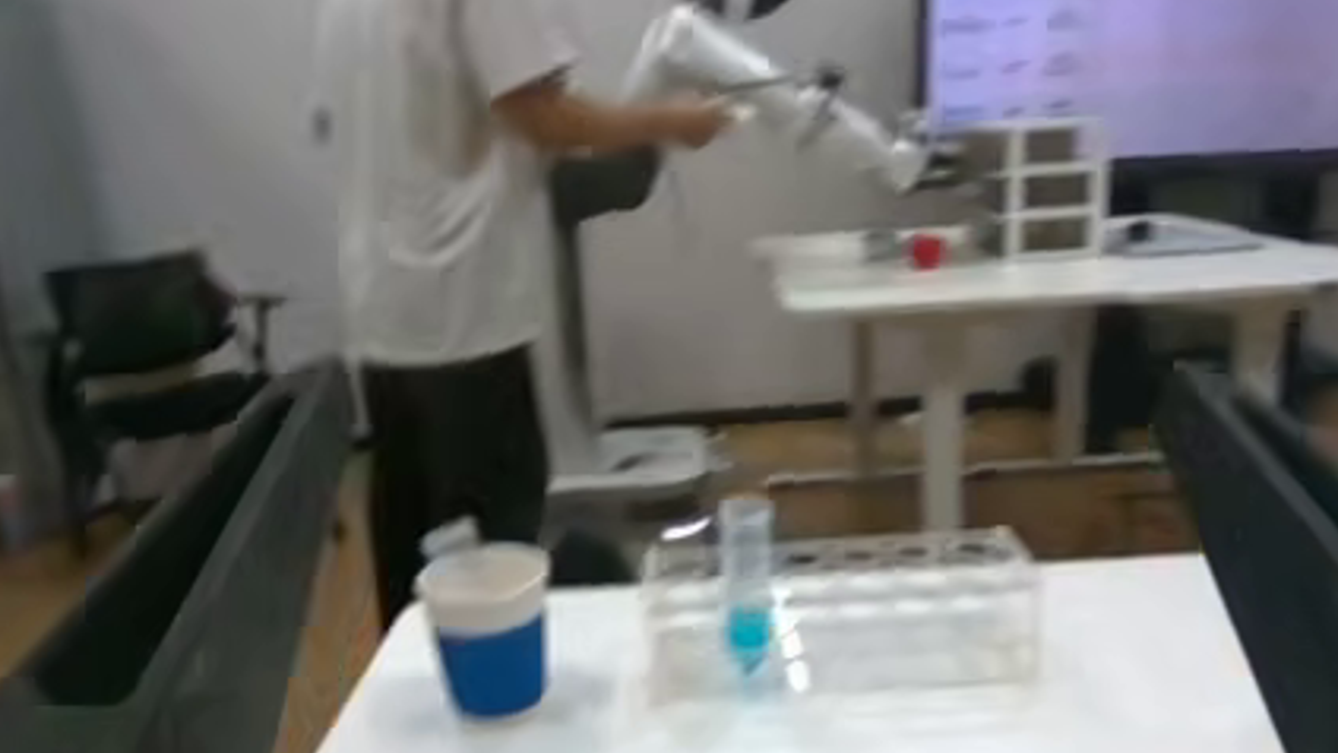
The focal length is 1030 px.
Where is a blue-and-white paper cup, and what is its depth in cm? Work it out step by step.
Position in the image: (479, 583)
Opposite edges: (483, 548), (483, 716)
Apparent span = 716 − 548 = 168 px
Physical span ≈ 10.0 cm
Depth = focal length × physical span ÷ apparent span = 1030 × 10.0 ÷ 168 = 61.3 cm
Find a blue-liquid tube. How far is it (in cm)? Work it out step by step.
Position in the image: (744, 514)
Opposite edges: (746, 498), (746, 672)
Apparent span = 672 − 498 = 174 px
Physical span ≈ 10.8 cm
Depth = focal length × physical span ÷ apparent span = 1030 × 10.8 ÷ 174 = 63.9 cm
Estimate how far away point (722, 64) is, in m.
2.04
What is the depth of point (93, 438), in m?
2.50
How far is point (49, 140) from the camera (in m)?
3.14
